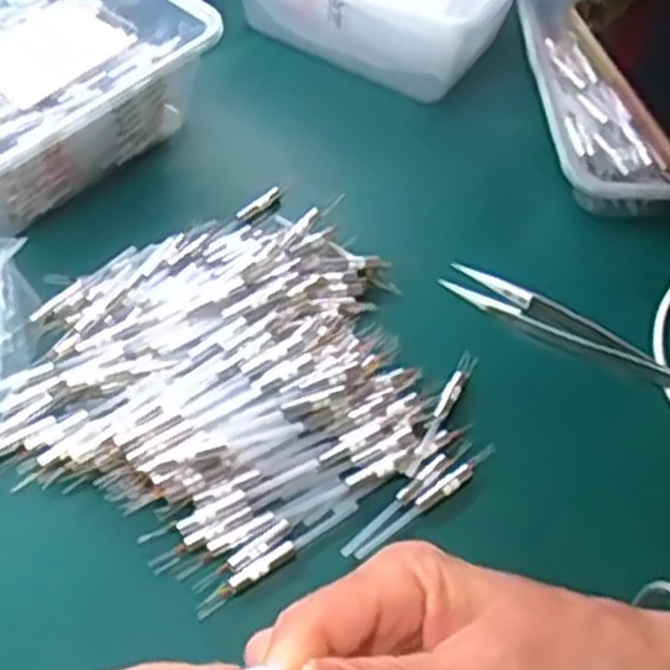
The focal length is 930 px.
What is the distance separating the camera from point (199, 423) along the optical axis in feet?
1.23

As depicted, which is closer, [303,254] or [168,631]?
[168,631]

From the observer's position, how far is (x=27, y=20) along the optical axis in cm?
47.2

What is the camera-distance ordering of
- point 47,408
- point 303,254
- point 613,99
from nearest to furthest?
1. point 47,408
2. point 303,254
3. point 613,99

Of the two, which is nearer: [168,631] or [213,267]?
[168,631]

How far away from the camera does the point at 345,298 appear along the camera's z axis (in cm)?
43.0

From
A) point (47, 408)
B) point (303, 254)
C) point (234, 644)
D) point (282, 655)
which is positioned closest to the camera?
point (282, 655)

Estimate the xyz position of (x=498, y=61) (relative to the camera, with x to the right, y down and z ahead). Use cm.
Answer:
(9.3, -15.6, 53.7)

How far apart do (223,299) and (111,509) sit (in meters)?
0.10

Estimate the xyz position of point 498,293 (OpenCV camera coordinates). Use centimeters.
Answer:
(7.7, -2.0, 45.0)

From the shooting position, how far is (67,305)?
1.369 ft

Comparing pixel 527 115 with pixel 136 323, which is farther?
pixel 527 115

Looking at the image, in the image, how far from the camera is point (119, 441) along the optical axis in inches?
14.43

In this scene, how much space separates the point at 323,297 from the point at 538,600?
18.9 centimetres

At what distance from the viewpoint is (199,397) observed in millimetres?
382

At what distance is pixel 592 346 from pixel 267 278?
0.15 meters

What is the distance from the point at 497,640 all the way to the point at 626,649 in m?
0.04

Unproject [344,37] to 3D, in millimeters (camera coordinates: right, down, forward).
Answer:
(5, -171, 535)

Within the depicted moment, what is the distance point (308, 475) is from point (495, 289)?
137 mm

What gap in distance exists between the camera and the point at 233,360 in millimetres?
391

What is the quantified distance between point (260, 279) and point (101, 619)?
0.16 meters

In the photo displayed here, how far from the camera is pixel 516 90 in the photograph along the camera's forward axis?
0.52 metres

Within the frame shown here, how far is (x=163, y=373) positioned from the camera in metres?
0.39
